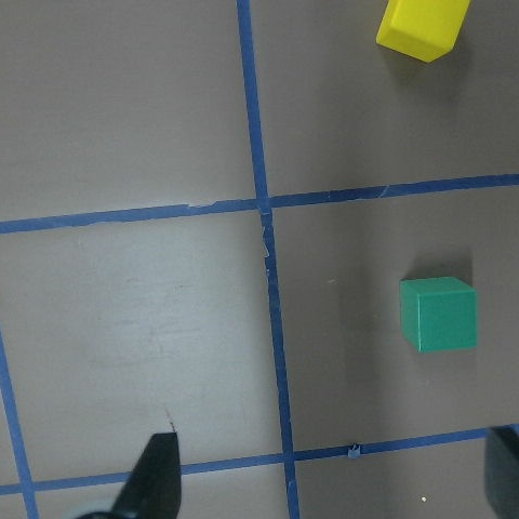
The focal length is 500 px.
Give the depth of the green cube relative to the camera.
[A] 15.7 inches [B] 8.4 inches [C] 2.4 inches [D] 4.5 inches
A

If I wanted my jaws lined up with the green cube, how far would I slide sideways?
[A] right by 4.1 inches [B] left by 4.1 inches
A

